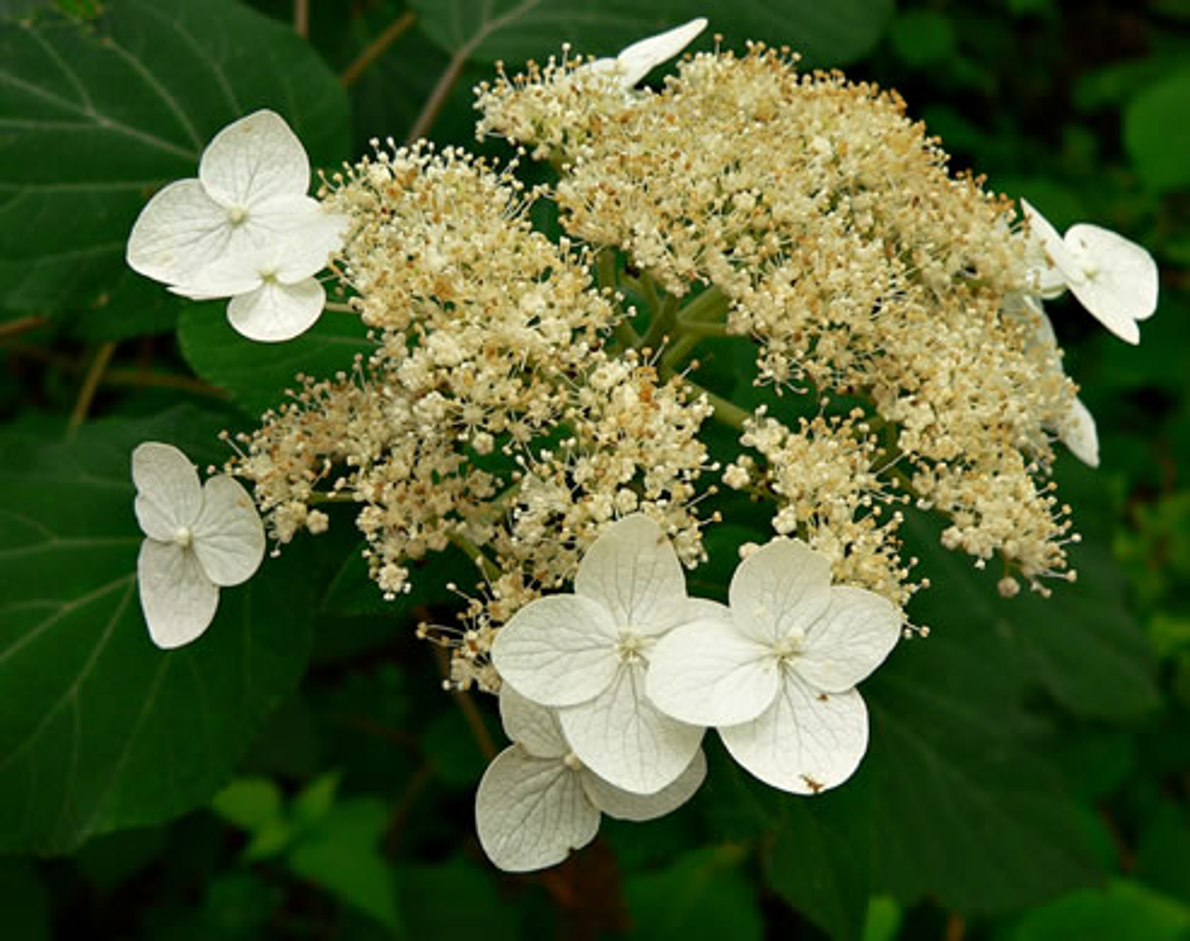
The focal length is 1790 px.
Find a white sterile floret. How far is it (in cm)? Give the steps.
Pixel: (607, 657)
Opposite edges: (604, 532), (616, 785)
Apparent size = sqrt((616 - 604)**2 + (785 - 532)**2) = 253 px
Physical size ~ 3.2 cm
Distance = focal length * physical size / apparent size = 1790 * 3.2 / 253 = 22.6 cm
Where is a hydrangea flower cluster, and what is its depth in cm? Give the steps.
Pixel: (621, 411)
Opposite edges: (143, 447), (1135, 339)
Apparent size = sqrt((1135 - 143)**2 + (447 - 339)**2) = 998 px
Physical size ~ 13.6 cm
Distance = focal length * physical size / apparent size = 1790 * 13.6 / 998 = 24.4 cm
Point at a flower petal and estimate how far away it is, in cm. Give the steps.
Pixel: (802, 739)
Opposite edges: (732, 754), (865, 725)
Apparent size = sqrt((865 - 732)**2 + (754 - 725)**2) = 136 px
Physical size ~ 1.7 cm
Distance = focal length * physical size / apparent size = 1790 * 1.7 / 136 = 22.4 cm
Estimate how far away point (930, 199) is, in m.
0.262
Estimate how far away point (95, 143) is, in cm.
31.0
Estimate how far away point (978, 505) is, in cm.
24.4
